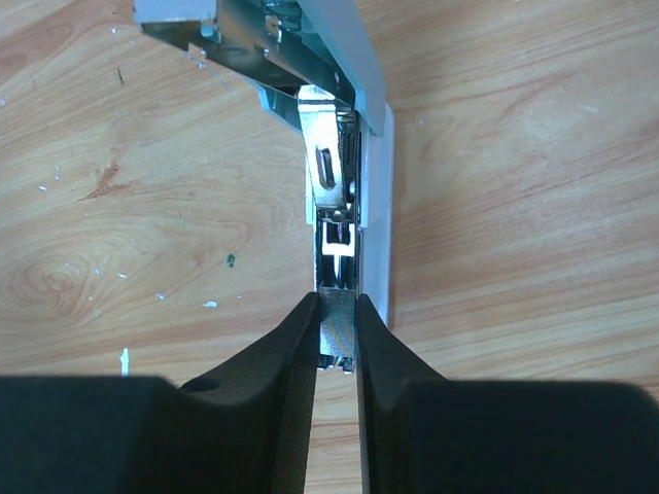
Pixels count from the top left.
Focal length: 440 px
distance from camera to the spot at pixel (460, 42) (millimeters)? 146mm
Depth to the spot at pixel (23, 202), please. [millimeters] 219mm
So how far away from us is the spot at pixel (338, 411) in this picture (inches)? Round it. 8in
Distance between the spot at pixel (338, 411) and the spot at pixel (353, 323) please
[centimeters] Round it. 8cm
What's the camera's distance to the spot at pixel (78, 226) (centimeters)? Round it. 21cm
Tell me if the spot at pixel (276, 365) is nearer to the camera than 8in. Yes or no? yes
